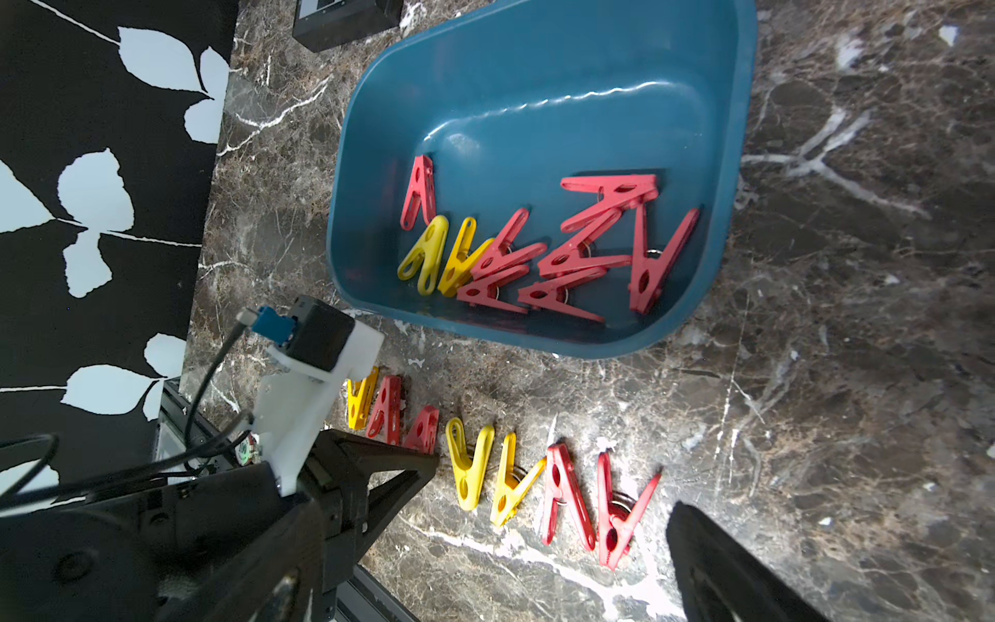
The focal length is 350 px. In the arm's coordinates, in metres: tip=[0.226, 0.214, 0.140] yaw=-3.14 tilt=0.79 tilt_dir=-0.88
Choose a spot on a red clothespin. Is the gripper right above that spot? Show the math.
Red clothespin: pixel (616, 521)
Where the gripper would land: (614, 436)
Offset right in the picture ≈ 0.004 m
Offset up in the picture ≈ -0.040 m
Picture right, in the arm's axes = (cos(yaw), sin(yaw)) = (cos(-3.14), sin(-3.14)) = (-1.000, -0.002)
Picture up, in the arm's axes = (-sin(yaw), cos(yaw)) = (0.002, -1.000)
Move = offset right × picture right + offset up × picture up = 0.004 × (-1.000, -0.002) + (-0.040) × (0.002, -1.000) = (-0.004, 0.040) m
Target = tip + move = (0.226, 0.214) + (-0.004, 0.040) = (0.222, 0.254) m
Length of the move = √((-0.004)² + 0.040²) = 0.040 m
Lined up (within 0.02 m)? 0.040 ≥ 0.02, so no
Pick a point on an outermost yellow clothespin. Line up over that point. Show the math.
Outermost yellow clothespin: pixel (513, 489)
Where the gripper would land: (614, 436)
Offset right in the picture ≈ -0.061 m
Offset up in the picture ≈ -0.036 m
Picture right, in the arm's axes = (cos(yaw), sin(yaw)) = (cos(-3.14), sin(-3.14)) = (-1.000, -0.002)
Picture up, in the arm's axes = (-sin(yaw), cos(yaw)) = (0.002, -1.000)
Move = offset right × picture right + offset up × picture up = -0.061 × (-1.000, -0.002) + (-0.036) × (0.002, -1.000) = (0.061, 0.036) m
Target = tip + move = (0.226, 0.214) + (0.061, 0.036) = (0.287, 0.250) m
Length of the move = √(0.061² + 0.036²) = 0.071 m
Already lined up (within 0.02 m)? 0.071 ≥ 0.02, so no
